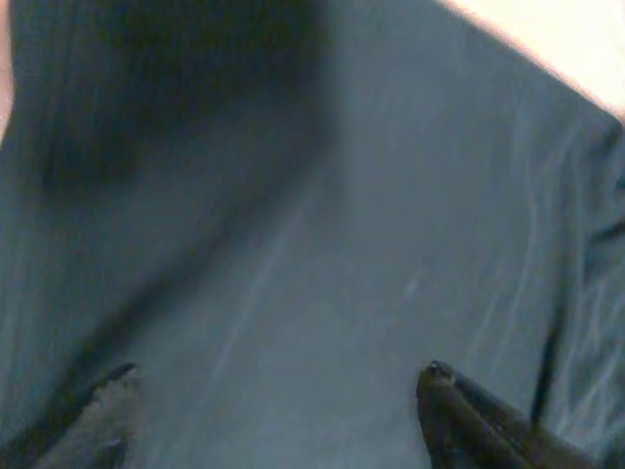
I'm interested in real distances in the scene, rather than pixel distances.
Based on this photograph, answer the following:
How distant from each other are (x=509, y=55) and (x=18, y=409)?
1.009 feet

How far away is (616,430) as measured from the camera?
0.40 m

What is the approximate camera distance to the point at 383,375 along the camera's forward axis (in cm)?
24.2

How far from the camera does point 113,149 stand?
0.15 m

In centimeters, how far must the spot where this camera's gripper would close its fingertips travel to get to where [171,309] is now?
9.2

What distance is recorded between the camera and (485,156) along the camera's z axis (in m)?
0.26

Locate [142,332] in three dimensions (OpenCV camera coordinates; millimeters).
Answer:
(-69, 40, 166)

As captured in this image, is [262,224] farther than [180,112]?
Yes

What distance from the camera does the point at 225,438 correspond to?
19.3 centimetres

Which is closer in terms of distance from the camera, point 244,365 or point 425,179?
point 244,365

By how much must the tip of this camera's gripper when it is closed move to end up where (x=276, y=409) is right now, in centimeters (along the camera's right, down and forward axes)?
(-1.0, 5.2, 11.1)

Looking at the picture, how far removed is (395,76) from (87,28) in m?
0.14

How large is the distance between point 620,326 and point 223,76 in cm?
40.1

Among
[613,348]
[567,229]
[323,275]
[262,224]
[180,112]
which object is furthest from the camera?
[613,348]

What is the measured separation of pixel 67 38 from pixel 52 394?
0.422 ft

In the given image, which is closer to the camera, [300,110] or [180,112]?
[180,112]

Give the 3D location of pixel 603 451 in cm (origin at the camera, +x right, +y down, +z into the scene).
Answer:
(26.0, 19.5, 39.6)

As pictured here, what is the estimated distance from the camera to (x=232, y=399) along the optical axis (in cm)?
19.2

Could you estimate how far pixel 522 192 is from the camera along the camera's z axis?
0.29 meters

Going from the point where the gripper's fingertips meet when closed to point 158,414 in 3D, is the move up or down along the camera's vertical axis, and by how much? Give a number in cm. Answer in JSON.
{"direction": "down", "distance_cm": 4.3}

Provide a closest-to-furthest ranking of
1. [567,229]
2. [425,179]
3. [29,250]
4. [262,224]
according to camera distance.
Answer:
[29,250] → [262,224] → [425,179] → [567,229]

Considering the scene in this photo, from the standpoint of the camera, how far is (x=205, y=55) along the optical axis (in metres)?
0.17

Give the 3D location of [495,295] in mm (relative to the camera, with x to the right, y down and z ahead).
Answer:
(119, 40, 286)

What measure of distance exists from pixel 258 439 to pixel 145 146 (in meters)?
0.15

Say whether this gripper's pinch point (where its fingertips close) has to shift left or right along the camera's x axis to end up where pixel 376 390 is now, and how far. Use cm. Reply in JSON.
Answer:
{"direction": "right", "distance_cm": 4.4}

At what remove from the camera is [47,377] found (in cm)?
14.9

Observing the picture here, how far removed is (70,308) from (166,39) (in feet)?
0.35
